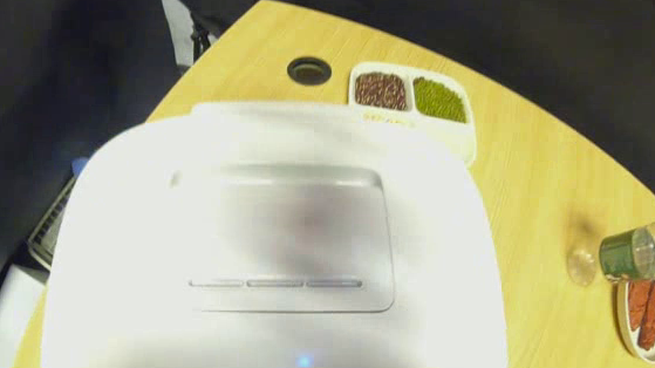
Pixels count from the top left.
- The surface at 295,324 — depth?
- About 0.152 m
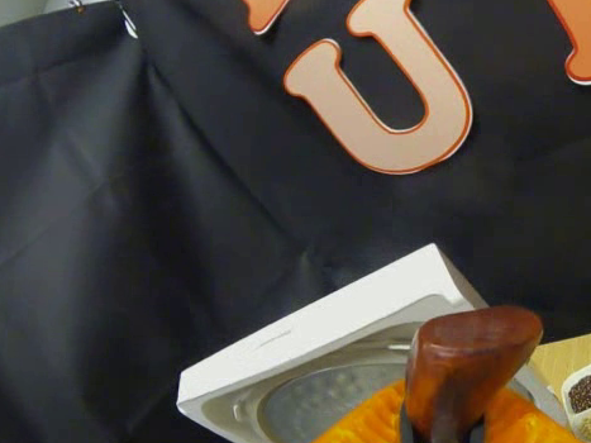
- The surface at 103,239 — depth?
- About 0.735 m
